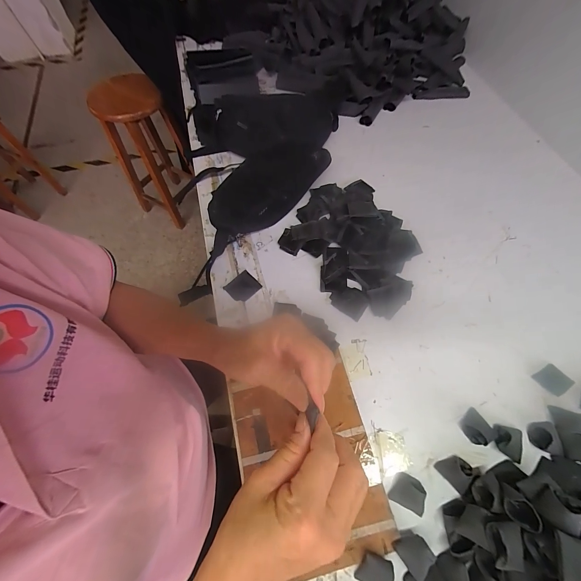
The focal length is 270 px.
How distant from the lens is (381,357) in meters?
0.447

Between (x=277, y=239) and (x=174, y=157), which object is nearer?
(x=277, y=239)

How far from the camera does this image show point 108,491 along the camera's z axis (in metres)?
0.222

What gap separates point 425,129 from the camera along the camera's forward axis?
709 mm

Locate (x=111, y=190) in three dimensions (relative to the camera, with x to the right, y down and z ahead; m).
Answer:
(-1.177, -0.658, 1.792)

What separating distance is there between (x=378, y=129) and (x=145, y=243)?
141.8cm

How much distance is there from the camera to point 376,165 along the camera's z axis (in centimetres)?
64.2

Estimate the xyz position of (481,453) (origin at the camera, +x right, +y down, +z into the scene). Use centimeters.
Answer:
(27.1, 23.2, 38.7)

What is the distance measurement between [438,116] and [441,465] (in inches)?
32.12

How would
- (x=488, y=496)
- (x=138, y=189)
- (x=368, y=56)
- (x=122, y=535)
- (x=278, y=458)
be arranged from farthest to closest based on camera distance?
(x=138, y=189), (x=368, y=56), (x=488, y=496), (x=122, y=535), (x=278, y=458)

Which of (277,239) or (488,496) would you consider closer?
(488,496)

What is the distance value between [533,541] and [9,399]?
522mm

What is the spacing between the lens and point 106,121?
1.102m

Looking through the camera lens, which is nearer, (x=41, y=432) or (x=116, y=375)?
(x=41, y=432)

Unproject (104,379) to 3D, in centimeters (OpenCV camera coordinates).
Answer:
(-16.7, 8.0, 24.4)

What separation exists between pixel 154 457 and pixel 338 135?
30.17 inches

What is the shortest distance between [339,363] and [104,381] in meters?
0.312

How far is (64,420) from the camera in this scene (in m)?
0.211

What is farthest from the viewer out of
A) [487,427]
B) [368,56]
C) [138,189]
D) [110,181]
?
[110,181]

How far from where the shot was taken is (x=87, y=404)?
229 millimetres

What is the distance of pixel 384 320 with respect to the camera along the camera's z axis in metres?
0.474

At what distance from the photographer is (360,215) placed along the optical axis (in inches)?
21.50

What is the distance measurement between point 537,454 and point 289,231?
0.530 meters
